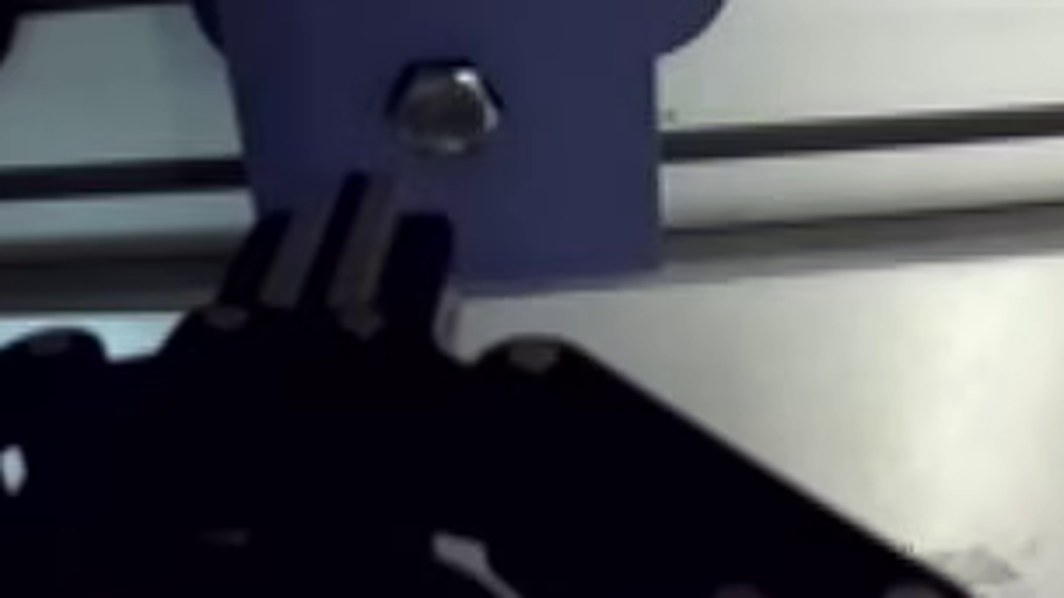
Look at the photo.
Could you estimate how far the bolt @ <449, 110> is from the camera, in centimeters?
Approximately 23.1 cm.
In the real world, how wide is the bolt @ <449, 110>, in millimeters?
Just about 18 mm.
